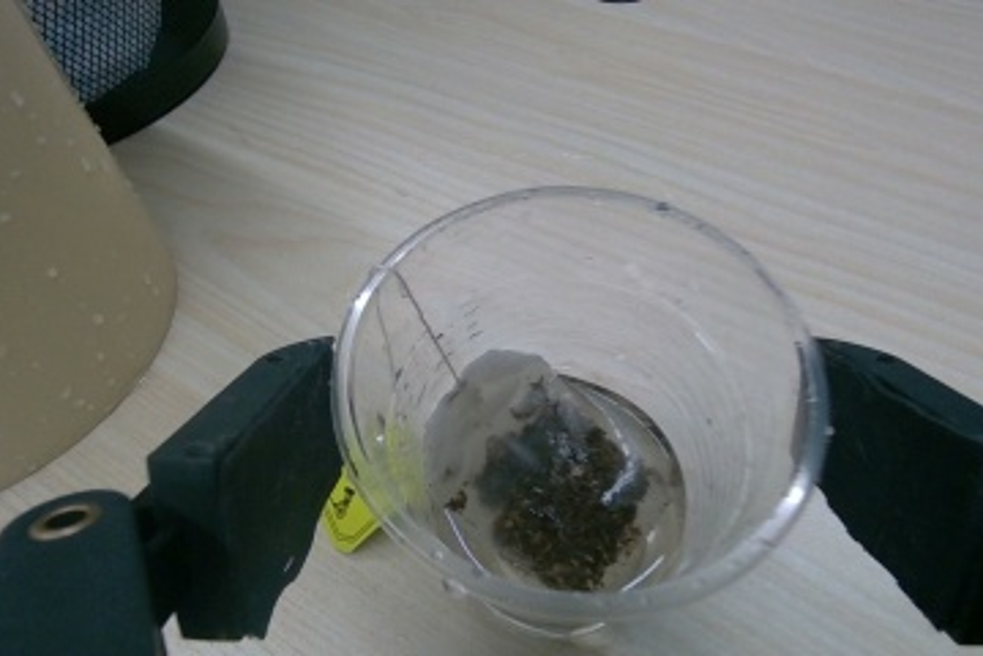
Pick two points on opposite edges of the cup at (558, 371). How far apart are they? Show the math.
Real size ≈ 6.1 cm
Opposite edges: (454, 215), (707, 594)
Size in the image = √((707 − 454)² + (594 − 215)²) = 456 px
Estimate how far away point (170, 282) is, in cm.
21.1
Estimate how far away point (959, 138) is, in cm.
26.8
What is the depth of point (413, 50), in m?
0.32
